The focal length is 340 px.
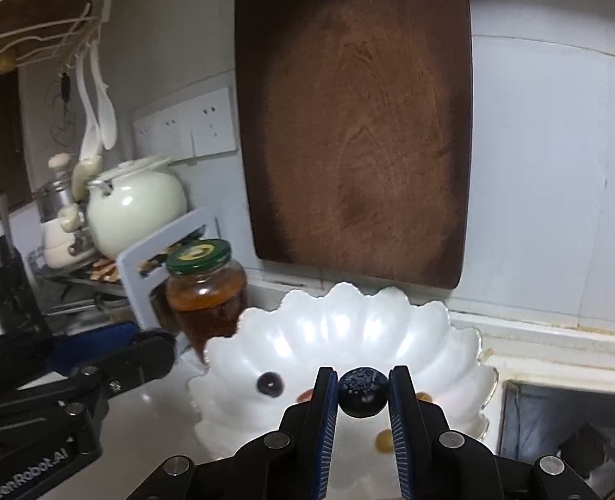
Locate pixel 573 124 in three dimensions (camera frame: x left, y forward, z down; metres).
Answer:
(-0.242, 0.227, -0.130)

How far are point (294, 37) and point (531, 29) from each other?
23.9 centimetres

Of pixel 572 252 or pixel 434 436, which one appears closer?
pixel 434 436

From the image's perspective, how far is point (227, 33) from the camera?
37.4cm

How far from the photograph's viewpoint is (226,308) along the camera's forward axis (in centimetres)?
36.6

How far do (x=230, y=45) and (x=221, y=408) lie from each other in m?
0.430

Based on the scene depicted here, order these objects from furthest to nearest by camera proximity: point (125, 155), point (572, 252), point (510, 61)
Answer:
point (125, 155) > point (572, 252) > point (510, 61)

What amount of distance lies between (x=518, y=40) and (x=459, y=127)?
0.115 m

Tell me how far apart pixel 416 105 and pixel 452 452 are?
29.1 centimetres

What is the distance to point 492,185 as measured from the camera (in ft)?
0.975

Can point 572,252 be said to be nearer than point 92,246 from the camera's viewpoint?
Yes

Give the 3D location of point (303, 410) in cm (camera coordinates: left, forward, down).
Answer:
(0.2, 9.0, 4.6)

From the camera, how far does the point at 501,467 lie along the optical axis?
0.056m

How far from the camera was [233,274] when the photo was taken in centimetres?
38.0

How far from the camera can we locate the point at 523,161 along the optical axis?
0.270 meters

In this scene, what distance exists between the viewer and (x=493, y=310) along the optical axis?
34.5 cm

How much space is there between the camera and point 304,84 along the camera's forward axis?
0.328 metres
